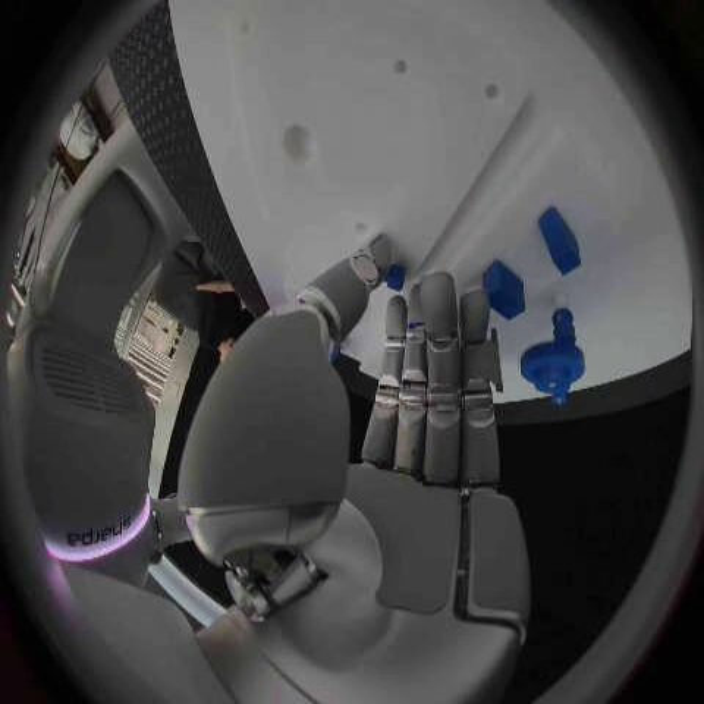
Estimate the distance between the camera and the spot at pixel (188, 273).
Approx. 884 millimetres.
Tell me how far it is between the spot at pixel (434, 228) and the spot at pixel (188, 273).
Approx. 1320 millimetres.
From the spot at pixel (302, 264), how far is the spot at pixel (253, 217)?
Approx. 52 millimetres.
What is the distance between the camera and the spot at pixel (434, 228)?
Approx. 87 millimetres.
